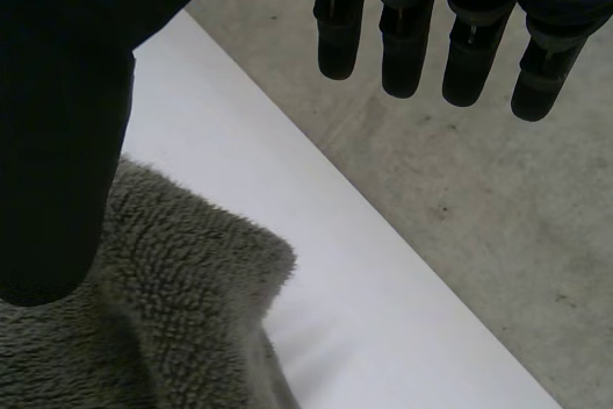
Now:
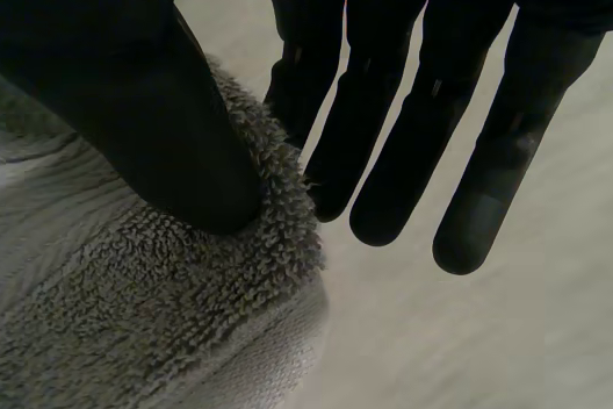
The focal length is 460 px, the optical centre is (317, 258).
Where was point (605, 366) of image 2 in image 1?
out of view
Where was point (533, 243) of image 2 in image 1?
out of view
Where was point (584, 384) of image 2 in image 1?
out of view
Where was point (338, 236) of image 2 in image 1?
out of view
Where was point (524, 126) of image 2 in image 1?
moved
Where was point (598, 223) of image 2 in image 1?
out of view
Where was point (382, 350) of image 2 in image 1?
out of view
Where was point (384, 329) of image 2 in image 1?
out of view
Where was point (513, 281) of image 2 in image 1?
out of view
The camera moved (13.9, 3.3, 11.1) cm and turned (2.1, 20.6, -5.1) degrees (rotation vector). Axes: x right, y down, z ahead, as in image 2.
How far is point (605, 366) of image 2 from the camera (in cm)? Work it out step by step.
In image 1: out of view, so can't triangulate
Estimated depth ≈ 55.0 cm
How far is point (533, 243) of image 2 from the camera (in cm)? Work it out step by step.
In image 1: out of view, so can't triangulate
Estimated depth ≈ 54.3 cm
